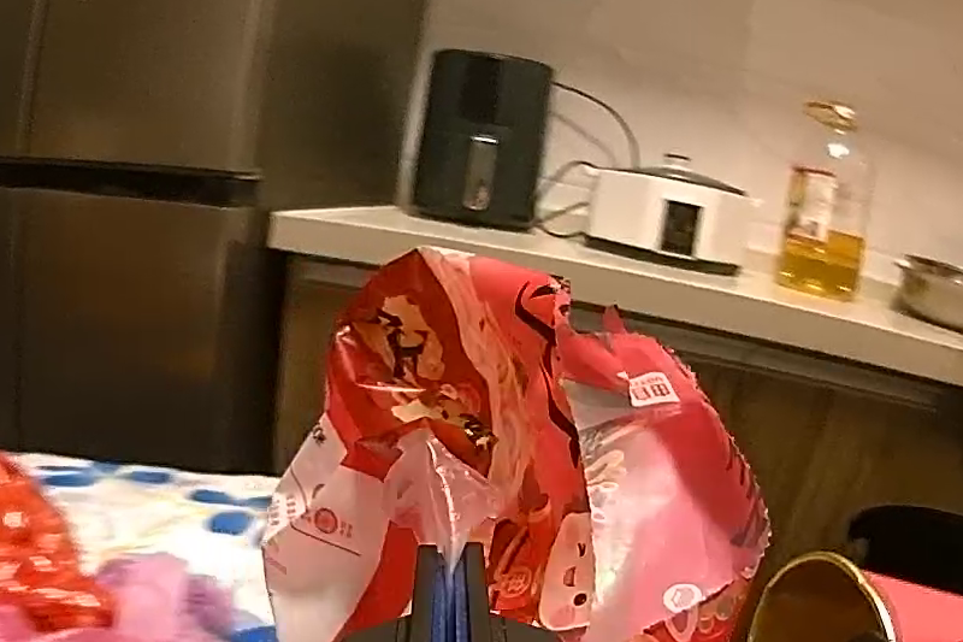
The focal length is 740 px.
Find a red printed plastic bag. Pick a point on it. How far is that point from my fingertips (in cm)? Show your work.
Where the fingertips would meet: at (450, 578), depth ≈ 13.1 cm
Red printed plastic bag: at (610, 498), depth ≈ 13.9 cm
Forward = object depth - fingertip depth = 13.9 - 13.1 = 0.8 cm
Right of the fingertips ≈ 3.1 cm
Down from the fingertips ≈ -1.3 cm
Distance = √(forward² + right² + down²) = √(0.8² + 3.1² + (-1.3)²) = 3.5 cm
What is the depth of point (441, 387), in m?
0.162
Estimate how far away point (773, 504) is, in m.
0.906
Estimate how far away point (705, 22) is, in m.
1.254
